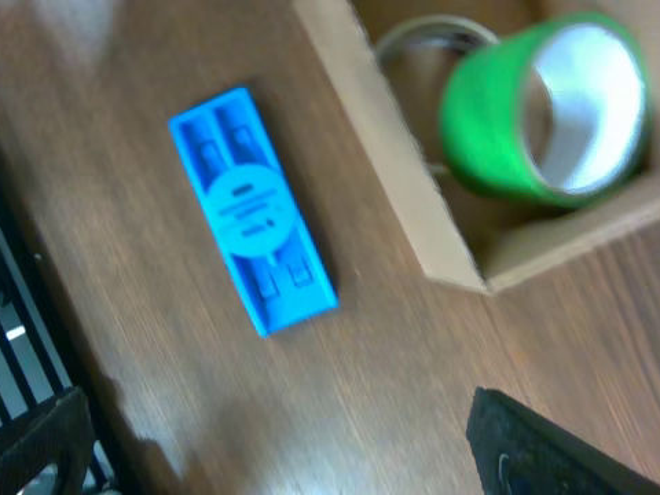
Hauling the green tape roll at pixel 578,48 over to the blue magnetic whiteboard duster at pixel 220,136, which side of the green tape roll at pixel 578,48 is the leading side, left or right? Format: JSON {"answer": "left"}
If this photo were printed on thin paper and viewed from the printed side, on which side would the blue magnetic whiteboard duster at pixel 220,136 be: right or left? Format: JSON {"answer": "left"}
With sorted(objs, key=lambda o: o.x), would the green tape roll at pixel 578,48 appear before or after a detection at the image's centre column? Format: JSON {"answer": "after"}
